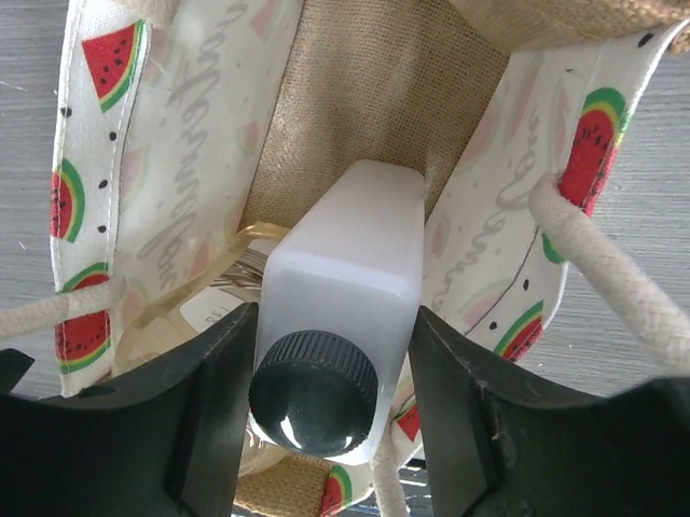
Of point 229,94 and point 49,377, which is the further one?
point 49,377

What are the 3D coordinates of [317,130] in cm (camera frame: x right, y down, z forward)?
(-1.3, -8.2, 26.2)

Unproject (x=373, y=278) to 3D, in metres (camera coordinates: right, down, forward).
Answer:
(0.010, 0.004, 0.119)

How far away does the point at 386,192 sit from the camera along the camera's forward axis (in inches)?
7.85

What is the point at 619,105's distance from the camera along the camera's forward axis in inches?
4.00

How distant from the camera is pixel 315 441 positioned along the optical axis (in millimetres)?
115

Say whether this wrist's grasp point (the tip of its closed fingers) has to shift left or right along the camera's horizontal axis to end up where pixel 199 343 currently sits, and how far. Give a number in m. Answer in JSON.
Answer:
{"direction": "left", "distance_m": 0.033}

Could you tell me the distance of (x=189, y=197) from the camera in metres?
0.21

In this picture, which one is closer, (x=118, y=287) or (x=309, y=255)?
(x=309, y=255)

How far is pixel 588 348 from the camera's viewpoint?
280 mm

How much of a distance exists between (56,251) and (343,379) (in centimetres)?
11.3

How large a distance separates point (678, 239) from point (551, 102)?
163mm

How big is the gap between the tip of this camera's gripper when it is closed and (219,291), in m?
0.08

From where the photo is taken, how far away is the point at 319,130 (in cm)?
26.1

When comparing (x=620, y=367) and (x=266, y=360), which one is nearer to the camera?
(x=266, y=360)

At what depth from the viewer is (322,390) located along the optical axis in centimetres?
11.1

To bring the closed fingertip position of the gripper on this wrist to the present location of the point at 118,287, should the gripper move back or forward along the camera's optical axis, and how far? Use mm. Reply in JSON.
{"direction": "forward", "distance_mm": 24}

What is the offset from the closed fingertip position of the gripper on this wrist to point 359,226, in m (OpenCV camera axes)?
(0.009, -0.031, 0.000)

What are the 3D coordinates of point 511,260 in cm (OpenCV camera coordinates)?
(6.3, -0.1, 15.5)

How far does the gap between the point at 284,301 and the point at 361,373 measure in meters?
0.03

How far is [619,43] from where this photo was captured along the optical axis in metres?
0.10

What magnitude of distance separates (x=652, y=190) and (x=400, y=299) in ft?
0.67

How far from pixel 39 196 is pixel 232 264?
20.6 centimetres

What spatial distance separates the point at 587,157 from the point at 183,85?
0.15 m

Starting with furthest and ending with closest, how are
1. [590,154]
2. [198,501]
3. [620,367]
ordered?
[620,367] → [590,154] → [198,501]

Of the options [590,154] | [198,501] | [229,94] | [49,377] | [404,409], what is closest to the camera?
[198,501]

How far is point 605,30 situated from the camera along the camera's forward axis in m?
0.10
